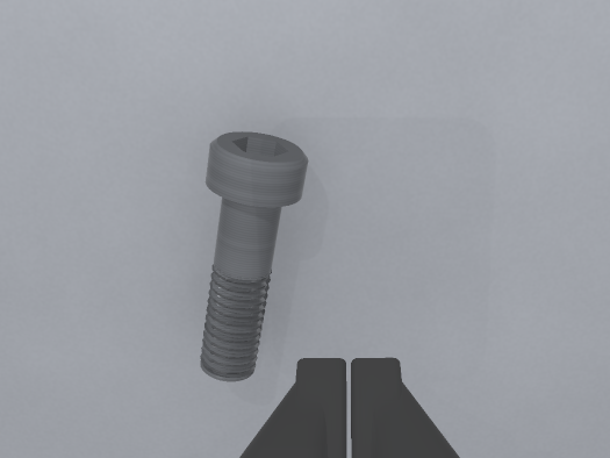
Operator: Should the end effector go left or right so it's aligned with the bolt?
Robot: Left
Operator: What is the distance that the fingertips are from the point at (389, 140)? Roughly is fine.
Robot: 2 inches
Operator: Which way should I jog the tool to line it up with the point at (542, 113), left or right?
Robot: Right
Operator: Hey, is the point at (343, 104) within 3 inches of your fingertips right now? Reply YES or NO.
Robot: YES
